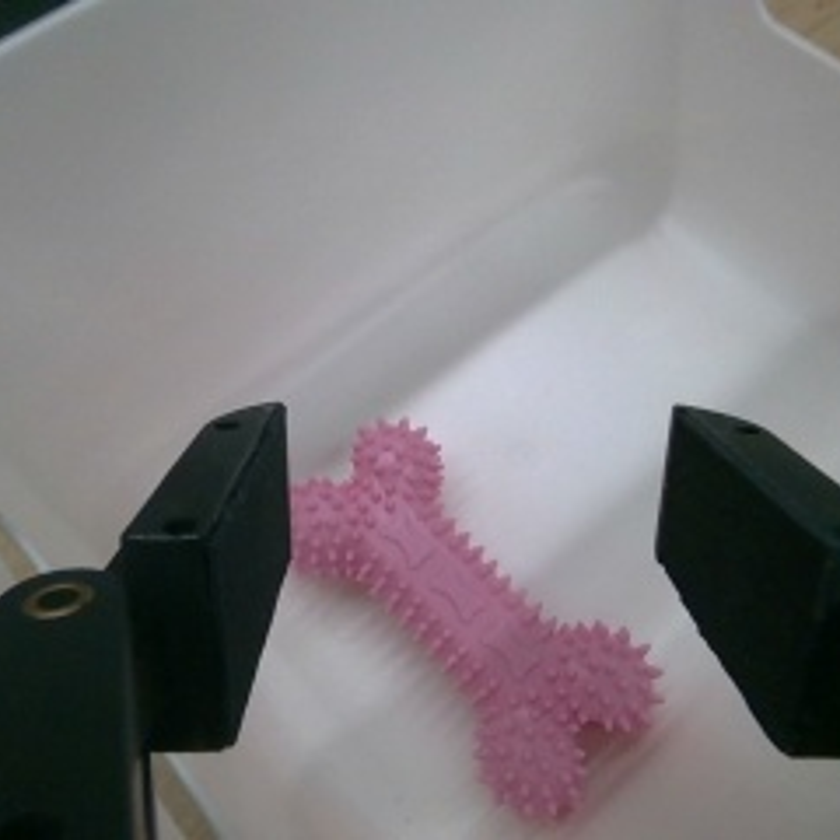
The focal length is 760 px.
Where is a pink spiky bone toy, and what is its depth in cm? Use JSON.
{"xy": [474, 607], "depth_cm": 20.9}
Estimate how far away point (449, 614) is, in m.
0.210
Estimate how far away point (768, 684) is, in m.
0.080
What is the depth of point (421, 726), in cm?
22.1
